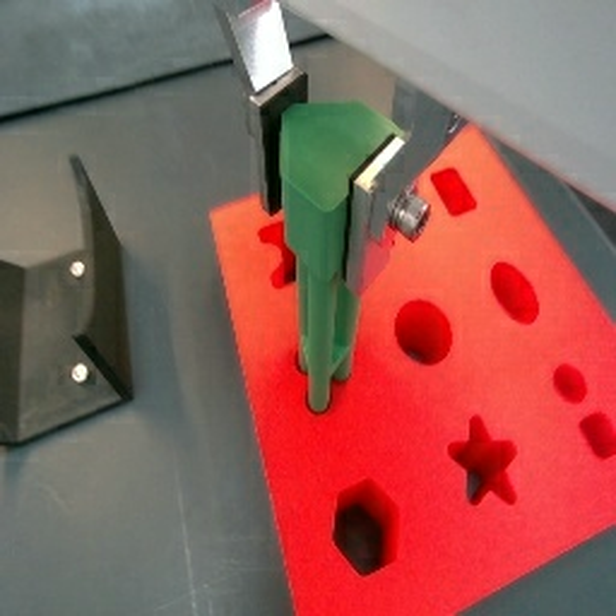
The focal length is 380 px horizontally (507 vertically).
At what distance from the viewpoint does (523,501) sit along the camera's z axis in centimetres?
19.2

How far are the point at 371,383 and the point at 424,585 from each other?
80 millimetres

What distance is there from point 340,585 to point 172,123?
0.362 m

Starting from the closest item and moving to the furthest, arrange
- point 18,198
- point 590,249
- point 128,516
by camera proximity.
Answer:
point 128,516 < point 590,249 < point 18,198

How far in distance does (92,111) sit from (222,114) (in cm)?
14.2

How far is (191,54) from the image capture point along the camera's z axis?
427 millimetres

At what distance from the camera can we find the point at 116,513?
23.6 cm

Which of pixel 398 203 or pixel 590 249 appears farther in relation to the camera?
pixel 590 249

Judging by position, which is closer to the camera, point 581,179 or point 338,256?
point 581,179

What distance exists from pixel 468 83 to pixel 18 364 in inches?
12.52

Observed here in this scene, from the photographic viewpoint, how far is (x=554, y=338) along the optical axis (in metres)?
0.232

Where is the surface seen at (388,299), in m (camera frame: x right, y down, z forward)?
(0.057, -0.004, 0.244)

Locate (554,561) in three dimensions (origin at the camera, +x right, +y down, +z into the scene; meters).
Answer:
(0.153, 0.115, 0.225)

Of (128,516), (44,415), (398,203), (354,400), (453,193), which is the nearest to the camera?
(398,203)

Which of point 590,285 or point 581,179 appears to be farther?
point 590,285

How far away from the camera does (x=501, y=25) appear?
0.060 meters

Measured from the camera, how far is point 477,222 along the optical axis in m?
0.271

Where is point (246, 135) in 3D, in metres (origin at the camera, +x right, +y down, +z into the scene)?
(-0.056, -0.133, 0.387)

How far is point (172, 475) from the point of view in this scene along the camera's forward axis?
0.808ft

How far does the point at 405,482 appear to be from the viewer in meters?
0.196

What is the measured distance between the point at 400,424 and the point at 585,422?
10.8 cm

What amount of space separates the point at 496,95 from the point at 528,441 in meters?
0.186

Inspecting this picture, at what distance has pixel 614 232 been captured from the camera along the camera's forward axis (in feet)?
1.059
